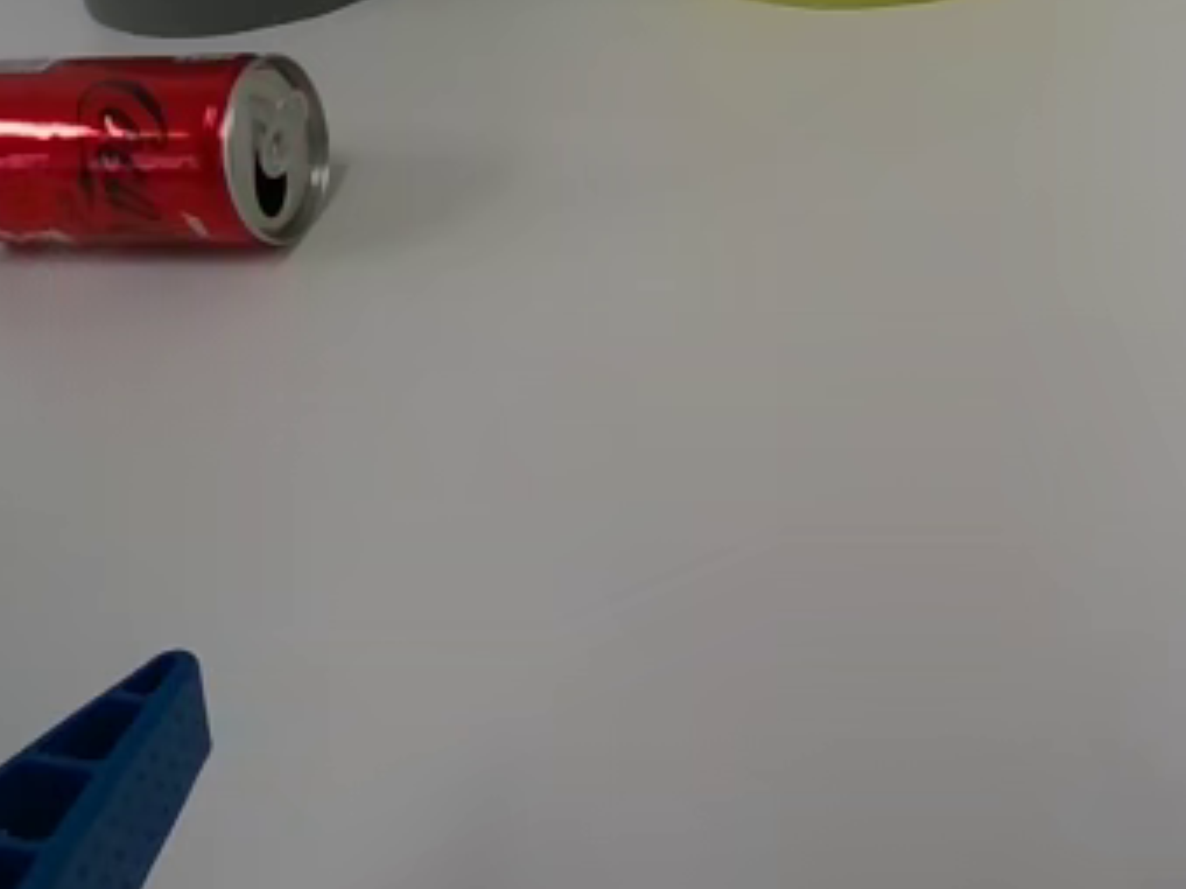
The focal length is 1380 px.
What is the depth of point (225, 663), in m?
0.27
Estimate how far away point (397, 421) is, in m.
0.32
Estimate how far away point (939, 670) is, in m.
0.25
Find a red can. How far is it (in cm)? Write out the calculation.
Position in the image: (222, 148)
Edge pixels: (118, 57), (118, 243)
Size in the image = 243 - 57 = 186 px
True size ≈ 5.1 cm
Distance = focal length × true size / size in the image = 1380 × 5.1 / 186 = 37.8 cm
